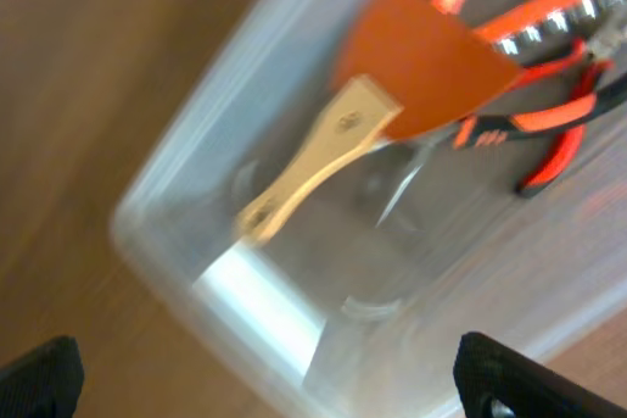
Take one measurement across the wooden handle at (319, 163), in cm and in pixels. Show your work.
Physical size: about 13.0 cm
Edge pixels: (255, 242), (380, 89)
Size in pixels = sqrt((380 - 255)^2 + (242 - 89)^2) = 198 px
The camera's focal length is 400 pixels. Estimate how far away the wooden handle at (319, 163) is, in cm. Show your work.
Depth = focal length * physical size / size in pixels = 400 * 13.0 / 198 = 26.3 cm
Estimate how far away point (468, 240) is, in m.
0.264
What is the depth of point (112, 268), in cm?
34.8
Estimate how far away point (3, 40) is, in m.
0.335
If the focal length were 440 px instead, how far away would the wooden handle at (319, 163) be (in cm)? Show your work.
Depth = focal length * physical size / size in pixels = 440 * 13.0 / 198 = 28.9 cm
